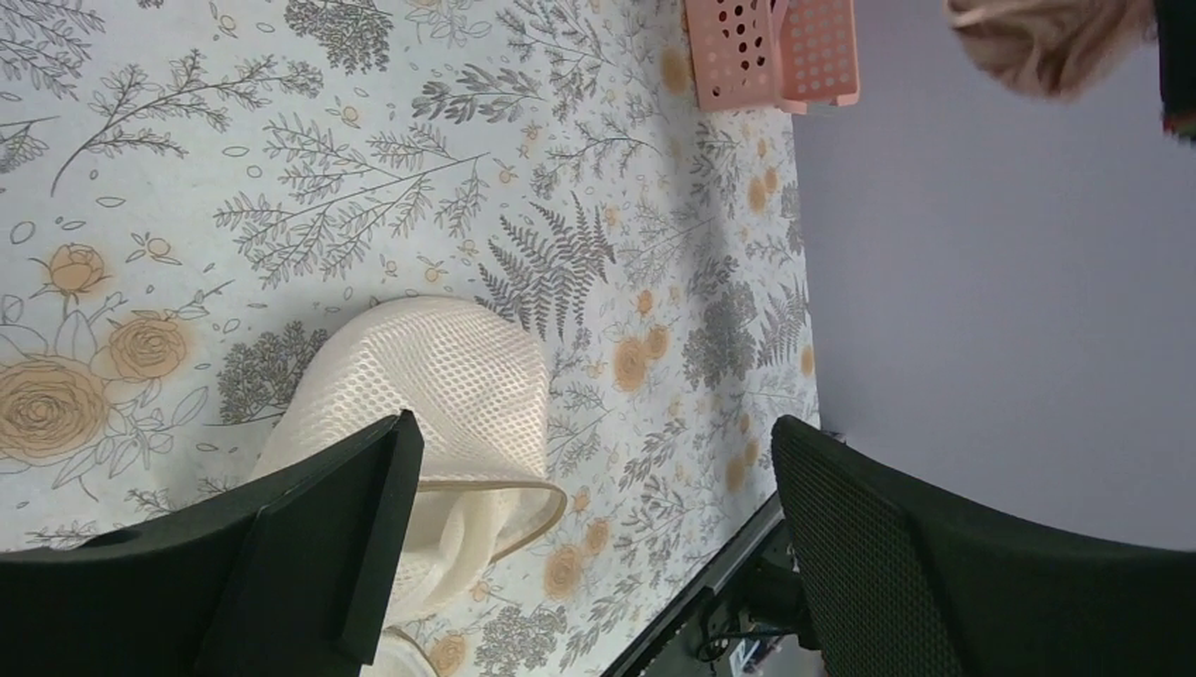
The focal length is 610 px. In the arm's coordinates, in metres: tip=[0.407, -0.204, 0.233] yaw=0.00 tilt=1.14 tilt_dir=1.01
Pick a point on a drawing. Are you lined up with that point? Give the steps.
Drawing: pixel (143, 99)
Spot straight below the gripper: (256, 384)
Offset right in the picture ≈ -0.047 m
Offset up in the picture ≈ 0.123 m
Picture right, in the arm's axes = (cos(yaw), sin(yaw)) = (cos(0.00), sin(0.00)) = (1.000, 0.000)
Picture up, in the arm's axes = (-sin(yaw), cos(yaw)) = (0.000, 1.000)
Move = offset right · picture right + offset up · picture up = -0.047 · (1.000, 0.000) + 0.123 · (0.000, 1.000) = (-0.047, 0.123) m
Target = tip + move = (0.407, -0.204) + (-0.047, 0.123) = (0.360, -0.081) m
Distance to move = √((-0.047)² + 0.123²) = 0.132 m
Lined up (within 0.02 m)? 0.132 ≥ 0.02, so no
